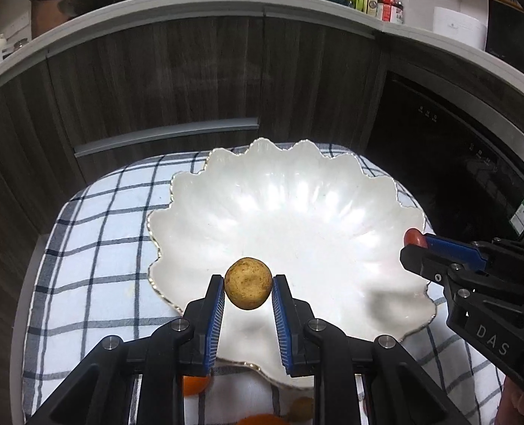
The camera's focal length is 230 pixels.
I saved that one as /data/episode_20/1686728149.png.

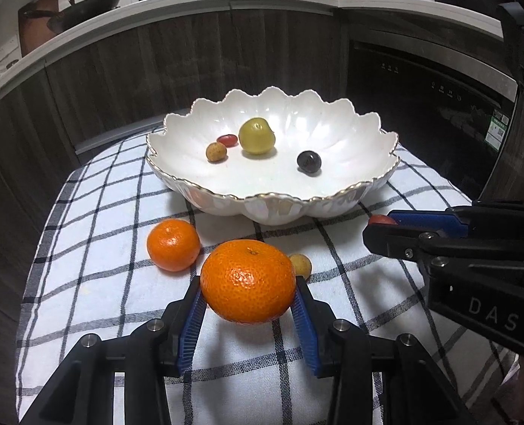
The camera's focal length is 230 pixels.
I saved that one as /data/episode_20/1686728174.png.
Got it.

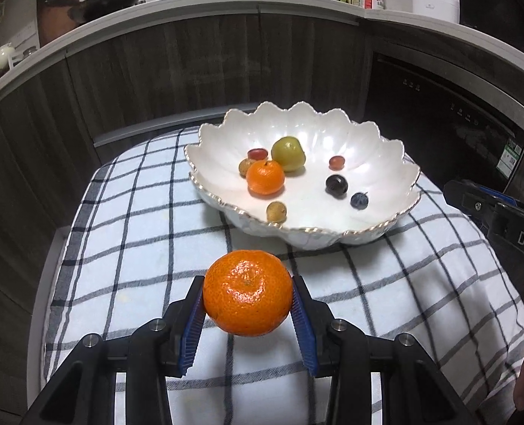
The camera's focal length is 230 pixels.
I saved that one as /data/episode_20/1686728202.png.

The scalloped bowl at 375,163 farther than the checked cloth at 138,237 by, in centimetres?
6
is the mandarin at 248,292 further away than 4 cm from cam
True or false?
True
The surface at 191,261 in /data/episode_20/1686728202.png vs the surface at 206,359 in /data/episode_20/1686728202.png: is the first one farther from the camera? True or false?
True
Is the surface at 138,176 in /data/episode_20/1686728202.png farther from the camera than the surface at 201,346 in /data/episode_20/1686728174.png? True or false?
True
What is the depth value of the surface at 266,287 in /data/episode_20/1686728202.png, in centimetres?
10
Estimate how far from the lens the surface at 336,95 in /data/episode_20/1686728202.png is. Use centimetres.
75
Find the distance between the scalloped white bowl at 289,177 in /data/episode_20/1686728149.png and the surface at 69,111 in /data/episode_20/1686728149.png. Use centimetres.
64
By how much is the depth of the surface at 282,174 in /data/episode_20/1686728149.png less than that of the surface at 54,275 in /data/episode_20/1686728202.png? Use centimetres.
36
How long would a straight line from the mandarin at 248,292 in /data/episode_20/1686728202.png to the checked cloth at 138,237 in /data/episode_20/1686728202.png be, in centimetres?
20
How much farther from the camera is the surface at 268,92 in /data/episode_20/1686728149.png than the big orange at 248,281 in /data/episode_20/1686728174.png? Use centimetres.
50
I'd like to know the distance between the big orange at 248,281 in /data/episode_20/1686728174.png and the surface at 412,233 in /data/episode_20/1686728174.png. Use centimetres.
8
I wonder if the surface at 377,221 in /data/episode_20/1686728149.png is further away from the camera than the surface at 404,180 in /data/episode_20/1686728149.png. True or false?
False
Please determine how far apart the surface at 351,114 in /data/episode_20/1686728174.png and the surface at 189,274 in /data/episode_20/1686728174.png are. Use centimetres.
29
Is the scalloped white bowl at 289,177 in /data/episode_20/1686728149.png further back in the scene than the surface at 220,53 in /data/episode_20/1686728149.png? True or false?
False
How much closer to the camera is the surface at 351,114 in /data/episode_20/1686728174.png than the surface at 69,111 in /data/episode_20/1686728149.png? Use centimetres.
14
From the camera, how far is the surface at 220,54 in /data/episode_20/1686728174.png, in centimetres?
57
